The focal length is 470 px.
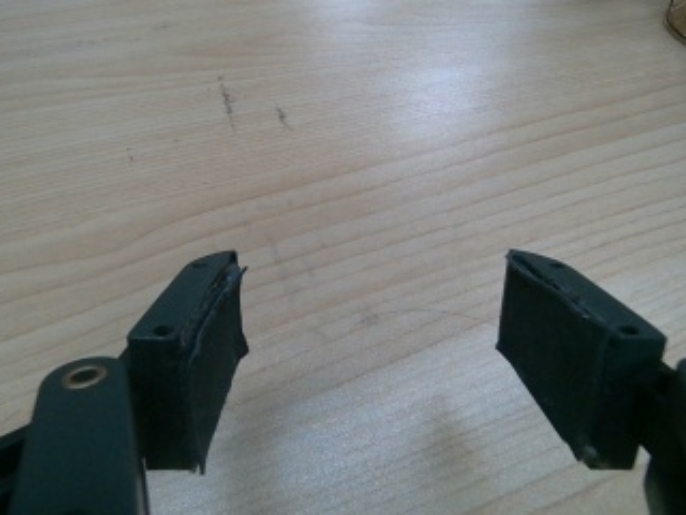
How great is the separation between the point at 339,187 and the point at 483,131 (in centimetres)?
6.9

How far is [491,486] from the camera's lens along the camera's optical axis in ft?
0.38

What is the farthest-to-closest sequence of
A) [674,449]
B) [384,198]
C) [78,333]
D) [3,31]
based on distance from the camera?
[3,31], [384,198], [78,333], [674,449]

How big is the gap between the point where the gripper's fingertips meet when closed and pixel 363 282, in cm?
3.7

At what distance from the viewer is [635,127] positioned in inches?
7.94

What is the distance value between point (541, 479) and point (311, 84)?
0.582ft

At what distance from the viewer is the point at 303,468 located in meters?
0.12

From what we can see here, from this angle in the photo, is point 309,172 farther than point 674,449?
Yes

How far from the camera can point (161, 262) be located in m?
0.15

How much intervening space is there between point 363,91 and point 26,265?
0.497 ft

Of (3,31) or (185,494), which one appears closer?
(185,494)

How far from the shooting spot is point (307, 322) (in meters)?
0.14

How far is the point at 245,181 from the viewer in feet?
0.58

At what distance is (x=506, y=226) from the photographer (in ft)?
0.55

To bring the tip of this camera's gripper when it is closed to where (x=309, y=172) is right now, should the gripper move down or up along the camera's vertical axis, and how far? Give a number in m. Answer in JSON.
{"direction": "up", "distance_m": 0.040}

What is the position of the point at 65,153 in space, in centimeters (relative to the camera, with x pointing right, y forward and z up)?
(-11.2, 18.2, 4.2)

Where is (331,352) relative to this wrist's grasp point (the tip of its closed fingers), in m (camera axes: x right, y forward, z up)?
(-0.008, 0.022, -0.020)

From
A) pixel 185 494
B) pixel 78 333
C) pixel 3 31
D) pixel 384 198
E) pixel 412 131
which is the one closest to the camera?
pixel 185 494

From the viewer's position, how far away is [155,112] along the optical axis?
199 millimetres

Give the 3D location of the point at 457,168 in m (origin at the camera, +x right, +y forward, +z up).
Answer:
(0.044, 0.183, 0.035)

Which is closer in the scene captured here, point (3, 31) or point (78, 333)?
point (78, 333)

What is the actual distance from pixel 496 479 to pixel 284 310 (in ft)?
0.24

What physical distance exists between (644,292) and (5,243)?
0.21 m

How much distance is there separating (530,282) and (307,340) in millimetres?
69

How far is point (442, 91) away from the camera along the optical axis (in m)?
0.21

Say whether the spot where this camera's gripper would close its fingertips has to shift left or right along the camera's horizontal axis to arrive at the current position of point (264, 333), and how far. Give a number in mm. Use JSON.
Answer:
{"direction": "left", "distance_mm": 28}

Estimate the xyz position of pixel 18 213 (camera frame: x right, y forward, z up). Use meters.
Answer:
(-0.118, 0.163, 0.016)
